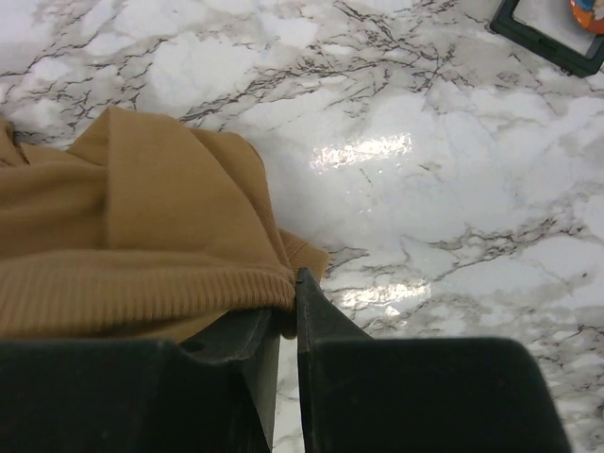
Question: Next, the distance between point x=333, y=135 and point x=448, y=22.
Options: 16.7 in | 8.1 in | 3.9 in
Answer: 3.9 in

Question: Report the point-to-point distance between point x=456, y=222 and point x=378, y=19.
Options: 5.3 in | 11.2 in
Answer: 5.3 in

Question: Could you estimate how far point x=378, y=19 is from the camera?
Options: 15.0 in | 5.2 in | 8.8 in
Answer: 8.8 in

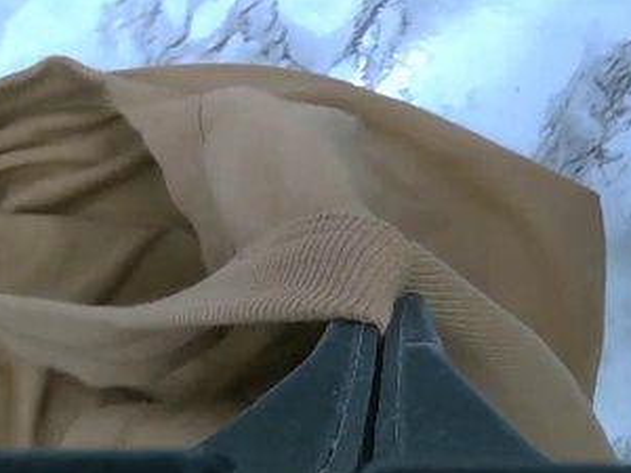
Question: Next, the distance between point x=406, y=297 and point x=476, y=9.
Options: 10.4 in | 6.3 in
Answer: 10.4 in

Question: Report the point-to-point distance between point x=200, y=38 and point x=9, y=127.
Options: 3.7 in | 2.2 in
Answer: 3.7 in

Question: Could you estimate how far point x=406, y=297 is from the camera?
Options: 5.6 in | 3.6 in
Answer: 5.6 in

